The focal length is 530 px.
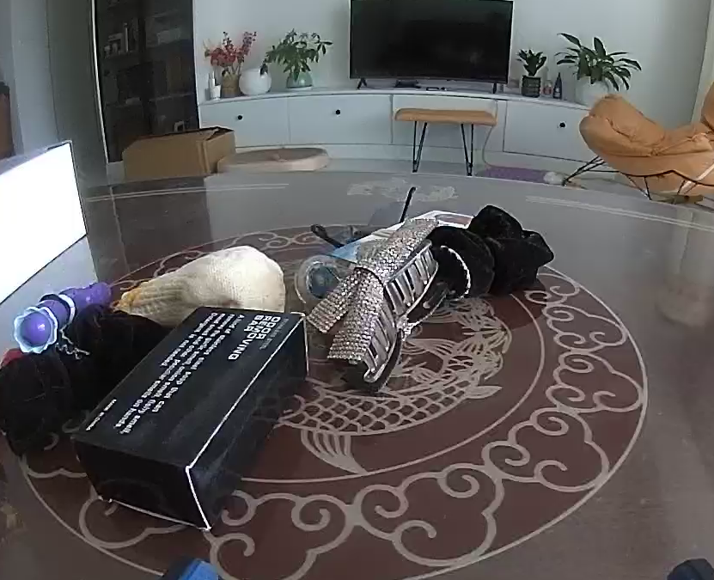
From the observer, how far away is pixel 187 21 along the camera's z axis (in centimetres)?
293.2

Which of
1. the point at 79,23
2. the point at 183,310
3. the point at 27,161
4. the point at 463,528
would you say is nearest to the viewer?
the point at 463,528

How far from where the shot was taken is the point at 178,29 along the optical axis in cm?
297.4

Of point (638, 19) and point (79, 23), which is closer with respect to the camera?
point (638, 19)

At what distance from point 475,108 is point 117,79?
2.378 meters

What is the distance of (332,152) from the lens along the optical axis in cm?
300.2

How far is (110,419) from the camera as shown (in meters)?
0.181

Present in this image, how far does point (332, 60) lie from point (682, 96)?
1.993 m

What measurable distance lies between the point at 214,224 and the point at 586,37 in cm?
277.2

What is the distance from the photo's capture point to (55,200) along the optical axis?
1.489 ft

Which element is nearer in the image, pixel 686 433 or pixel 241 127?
pixel 686 433

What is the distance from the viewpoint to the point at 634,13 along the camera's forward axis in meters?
2.345

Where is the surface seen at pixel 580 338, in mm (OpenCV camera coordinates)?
(126, 25, 281)

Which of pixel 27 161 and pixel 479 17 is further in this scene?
pixel 479 17

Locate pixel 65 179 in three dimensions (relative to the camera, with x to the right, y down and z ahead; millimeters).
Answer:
(-291, -124, 466)

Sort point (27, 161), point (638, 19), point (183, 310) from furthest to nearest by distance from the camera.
point (638, 19) → point (27, 161) → point (183, 310)

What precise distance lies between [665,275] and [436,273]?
207 millimetres

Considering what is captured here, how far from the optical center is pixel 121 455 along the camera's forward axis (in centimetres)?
16.7

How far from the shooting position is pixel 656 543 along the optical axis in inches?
6.01

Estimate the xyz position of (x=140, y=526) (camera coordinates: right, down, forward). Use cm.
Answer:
(-8.7, 8.5, 17.8)

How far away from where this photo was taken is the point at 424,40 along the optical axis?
2.749 metres

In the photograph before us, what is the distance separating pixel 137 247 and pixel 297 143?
8.941 ft

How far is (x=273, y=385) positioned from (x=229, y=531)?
64mm
